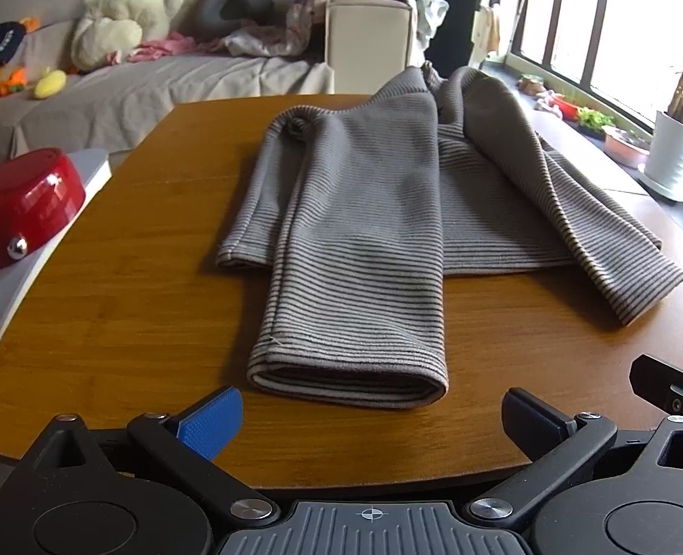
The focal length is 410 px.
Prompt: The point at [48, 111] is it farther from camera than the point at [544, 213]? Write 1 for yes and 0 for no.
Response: 1

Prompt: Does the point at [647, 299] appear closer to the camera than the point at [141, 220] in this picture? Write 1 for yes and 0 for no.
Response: 1

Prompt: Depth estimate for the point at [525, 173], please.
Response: 11.7 in

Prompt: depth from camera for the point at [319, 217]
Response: 10.8 in

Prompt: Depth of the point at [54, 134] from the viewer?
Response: 41.7 in

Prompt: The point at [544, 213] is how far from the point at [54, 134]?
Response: 56.4 in

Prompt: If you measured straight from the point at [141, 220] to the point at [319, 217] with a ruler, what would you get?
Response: 5.7 in

